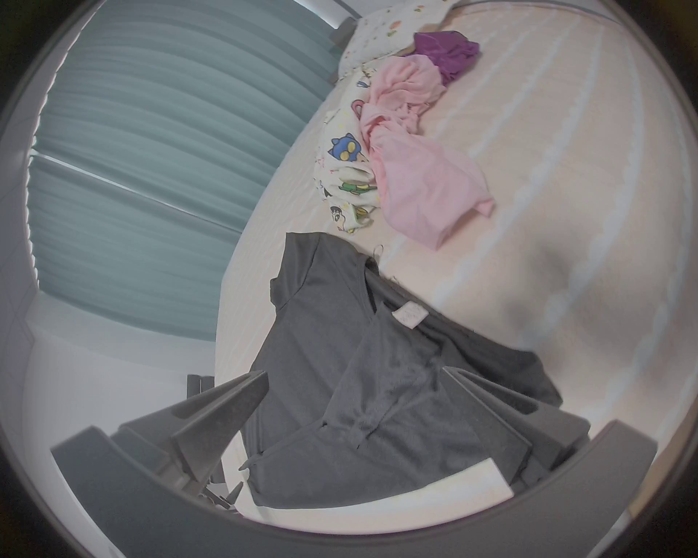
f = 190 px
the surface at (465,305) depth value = 139 millimetres
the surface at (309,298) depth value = 301 millimetres
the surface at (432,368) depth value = 127 millimetres
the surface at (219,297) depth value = 1759 millimetres
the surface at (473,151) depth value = 161 millimetres
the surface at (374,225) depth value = 244 millimetres
